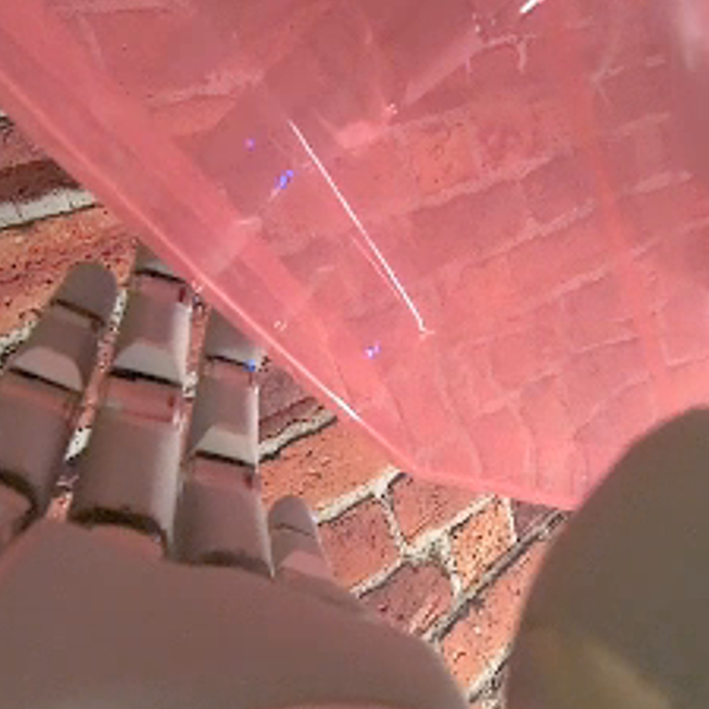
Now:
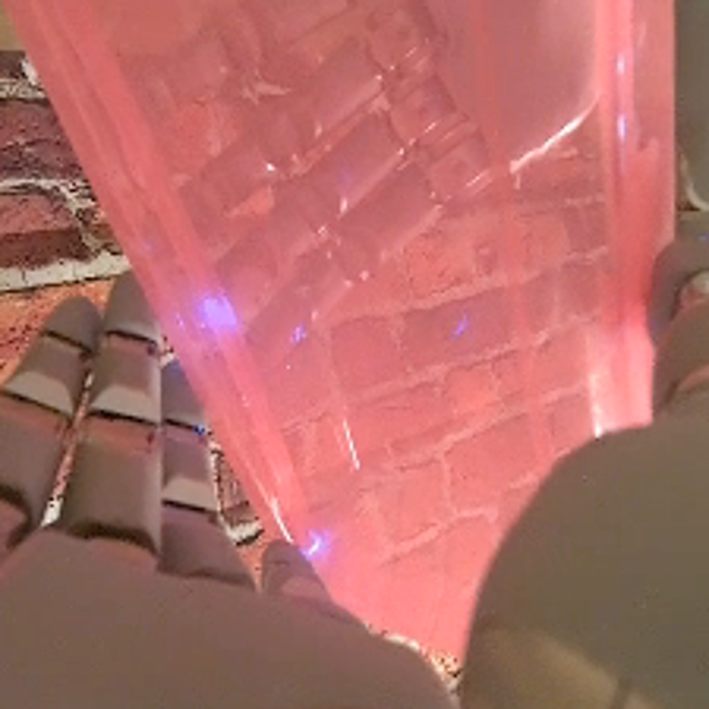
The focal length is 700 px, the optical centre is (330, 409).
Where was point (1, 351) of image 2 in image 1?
[6, 289]
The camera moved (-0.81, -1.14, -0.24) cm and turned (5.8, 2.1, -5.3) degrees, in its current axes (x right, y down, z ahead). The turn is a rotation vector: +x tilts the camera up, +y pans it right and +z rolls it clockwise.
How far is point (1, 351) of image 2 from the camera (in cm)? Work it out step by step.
In image 1: (6, 289)
Lens distortion: small, but non-square pixels can throw off triangulation
Estimated depth ≈ 45.0 cm
